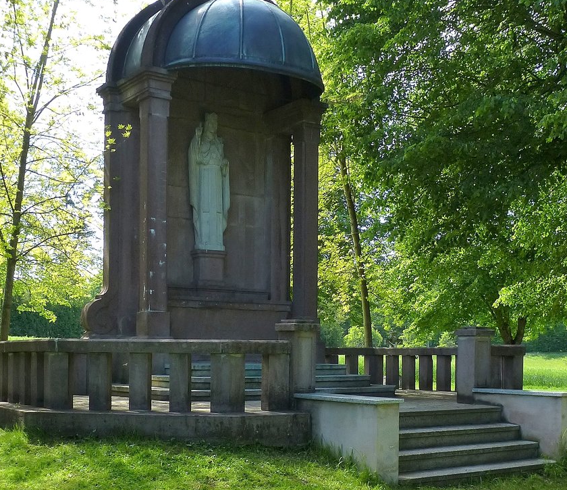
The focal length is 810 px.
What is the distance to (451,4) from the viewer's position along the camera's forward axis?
15.2 m

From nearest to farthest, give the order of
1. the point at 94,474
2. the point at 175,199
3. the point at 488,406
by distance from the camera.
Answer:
1. the point at 94,474
2. the point at 488,406
3. the point at 175,199

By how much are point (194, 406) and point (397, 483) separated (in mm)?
2643

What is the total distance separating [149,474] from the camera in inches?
290

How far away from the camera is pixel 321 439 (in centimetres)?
891

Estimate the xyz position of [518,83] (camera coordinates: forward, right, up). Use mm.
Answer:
(14933, 4351, 2985)

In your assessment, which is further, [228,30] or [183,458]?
[228,30]

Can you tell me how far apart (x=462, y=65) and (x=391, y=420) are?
8.93 meters

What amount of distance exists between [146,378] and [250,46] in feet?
17.5

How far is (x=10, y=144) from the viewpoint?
1594 centimetres

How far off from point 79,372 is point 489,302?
17021 mm

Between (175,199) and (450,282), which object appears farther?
(450,282)

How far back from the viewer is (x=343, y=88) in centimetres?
1894

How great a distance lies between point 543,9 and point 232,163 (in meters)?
5.97

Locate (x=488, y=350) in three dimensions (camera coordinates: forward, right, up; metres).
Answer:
(11.50, 2.89, -1.48)

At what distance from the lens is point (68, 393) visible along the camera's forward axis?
29.7ft

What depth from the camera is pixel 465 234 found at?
15390 mm

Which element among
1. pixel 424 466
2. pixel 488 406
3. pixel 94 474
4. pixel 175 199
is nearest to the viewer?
pixel 94 474

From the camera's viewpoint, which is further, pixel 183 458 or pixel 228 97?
pixel 228 97

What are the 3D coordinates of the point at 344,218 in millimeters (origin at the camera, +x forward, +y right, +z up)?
(27229, 2052, 888)

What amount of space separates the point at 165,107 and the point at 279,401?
16.7 ft

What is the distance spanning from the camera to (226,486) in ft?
23.8

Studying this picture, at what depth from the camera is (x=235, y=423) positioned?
8617 millimetres
